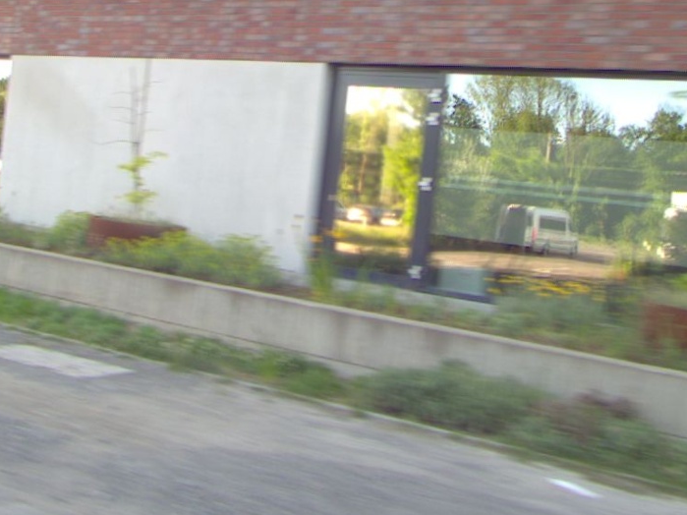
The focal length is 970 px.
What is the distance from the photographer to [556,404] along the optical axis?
24.4ft

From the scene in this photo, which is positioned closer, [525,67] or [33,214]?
[525,67]

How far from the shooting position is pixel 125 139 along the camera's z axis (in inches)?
544

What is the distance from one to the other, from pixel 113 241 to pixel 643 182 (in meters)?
5.82

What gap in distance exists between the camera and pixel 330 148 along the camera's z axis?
40.3 feet

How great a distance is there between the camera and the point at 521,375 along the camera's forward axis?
7.74 meters

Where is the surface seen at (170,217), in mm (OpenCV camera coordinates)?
(-2410, -534, 13341)

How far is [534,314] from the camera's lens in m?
9.23

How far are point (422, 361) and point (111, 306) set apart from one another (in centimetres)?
351

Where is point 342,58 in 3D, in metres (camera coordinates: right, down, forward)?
(-0.02, -2.39, 12.03)

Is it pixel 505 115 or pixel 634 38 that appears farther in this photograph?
pixel 505 115

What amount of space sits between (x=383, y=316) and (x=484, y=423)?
207 cm

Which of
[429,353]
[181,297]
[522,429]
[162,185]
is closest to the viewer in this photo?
[522,429]

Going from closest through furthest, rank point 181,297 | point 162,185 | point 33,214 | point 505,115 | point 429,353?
1. point 429,353
2. point 181,297
3. point 162,185
4. point 33,214
5. point 505,115

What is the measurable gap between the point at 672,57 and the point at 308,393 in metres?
5.25

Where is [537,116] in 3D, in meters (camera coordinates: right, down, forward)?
(3.42, -2.43, 17.49)

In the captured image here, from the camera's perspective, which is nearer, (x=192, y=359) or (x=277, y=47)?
(x=192, y=359)

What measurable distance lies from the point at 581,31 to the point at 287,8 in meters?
3.84

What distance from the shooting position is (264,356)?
28.2 feet

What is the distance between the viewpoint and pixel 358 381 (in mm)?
8480

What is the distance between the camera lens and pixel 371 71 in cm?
1201

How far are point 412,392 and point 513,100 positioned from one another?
34.5 ft

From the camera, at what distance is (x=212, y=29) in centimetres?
1303
